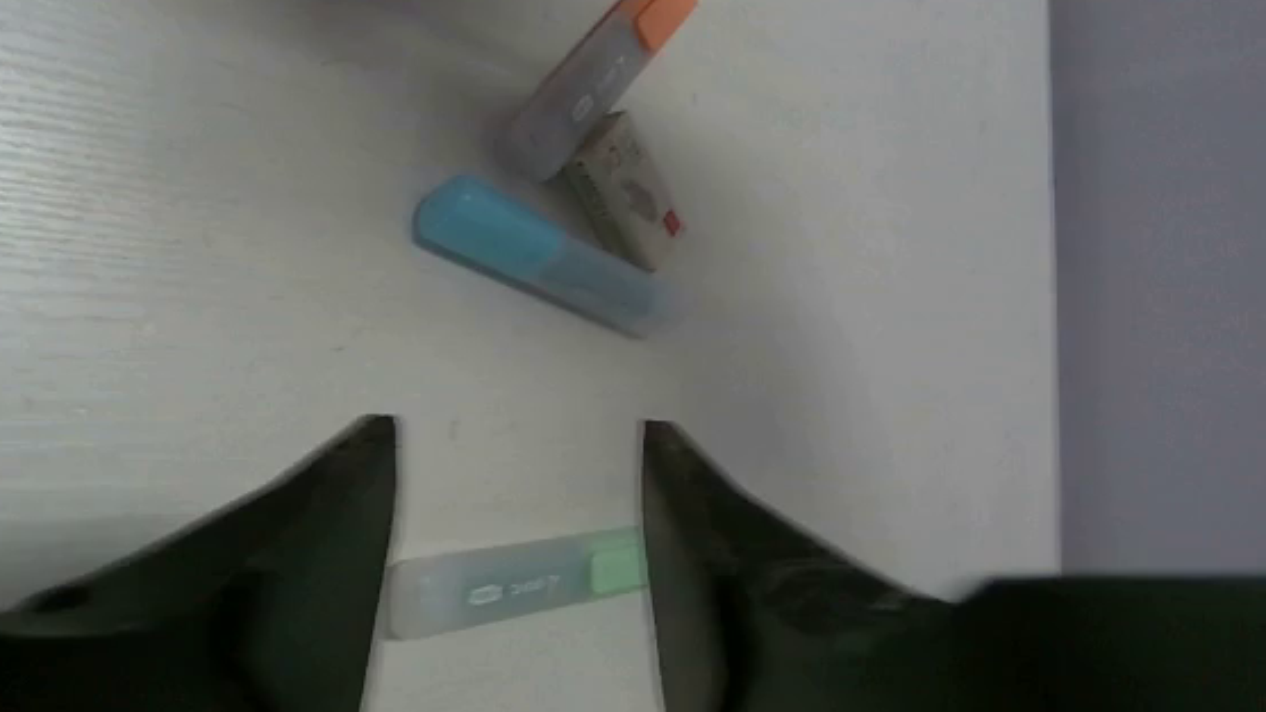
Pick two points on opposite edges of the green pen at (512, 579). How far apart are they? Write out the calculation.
Physical span ~ 2.2 cm
Endpoints: (507, 547), (519, 615)
Span in pixels = sqrt((519 - 507)**2 + (615 - 547)**2) = 69 px
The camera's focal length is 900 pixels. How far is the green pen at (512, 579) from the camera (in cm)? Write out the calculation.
Depth = focal length * physical span / span in pixels = 900 * 2.2 / 69 = 28.7 cm
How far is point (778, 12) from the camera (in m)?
0.434
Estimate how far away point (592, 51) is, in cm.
32.1
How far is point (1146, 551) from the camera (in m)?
0.719
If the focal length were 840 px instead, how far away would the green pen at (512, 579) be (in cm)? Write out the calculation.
Depth = focal length * physical span / span in pixels = 840 * 2.2 / 69 = 26.8 cm
